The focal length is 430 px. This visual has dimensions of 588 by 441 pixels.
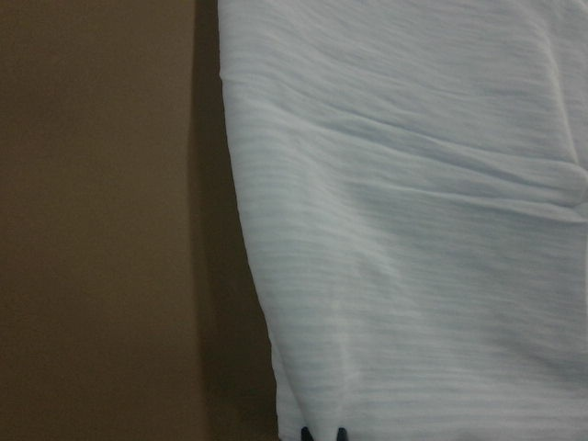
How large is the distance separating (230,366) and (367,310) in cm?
6.1

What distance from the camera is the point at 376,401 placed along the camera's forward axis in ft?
0.553

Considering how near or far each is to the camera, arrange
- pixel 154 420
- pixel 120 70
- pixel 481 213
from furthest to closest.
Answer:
pixel 481 213 → pixel 120 70 → pixel 154 420

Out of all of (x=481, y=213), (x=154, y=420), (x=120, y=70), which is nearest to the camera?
(x=154, y=420)

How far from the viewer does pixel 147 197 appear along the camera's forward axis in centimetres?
17.8

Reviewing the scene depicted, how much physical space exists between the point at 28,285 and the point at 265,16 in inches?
5.99

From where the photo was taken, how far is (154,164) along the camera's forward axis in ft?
0.594

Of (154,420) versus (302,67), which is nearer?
(154,420)

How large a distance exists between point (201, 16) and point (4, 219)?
122mm

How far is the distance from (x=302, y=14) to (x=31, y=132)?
0.132 meters

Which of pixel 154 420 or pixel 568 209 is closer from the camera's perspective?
pixel 154 420

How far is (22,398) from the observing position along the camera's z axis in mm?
154

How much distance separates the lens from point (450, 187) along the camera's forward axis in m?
0.209

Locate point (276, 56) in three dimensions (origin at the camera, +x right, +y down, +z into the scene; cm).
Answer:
(-0.8, -7.6, 19.5)

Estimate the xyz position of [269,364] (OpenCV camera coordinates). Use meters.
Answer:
(-0.010, 0.059, 0.178)

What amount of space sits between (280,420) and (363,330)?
0.048 metres

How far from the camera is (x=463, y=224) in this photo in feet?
0.686

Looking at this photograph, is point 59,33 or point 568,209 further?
point 568,209

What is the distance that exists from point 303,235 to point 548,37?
198mm

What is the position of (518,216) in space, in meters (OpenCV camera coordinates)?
(0.113, -0.003, 0.216)

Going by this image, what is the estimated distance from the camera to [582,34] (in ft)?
0.829

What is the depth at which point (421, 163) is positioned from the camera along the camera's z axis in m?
0.208

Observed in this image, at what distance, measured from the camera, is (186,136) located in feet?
0.612
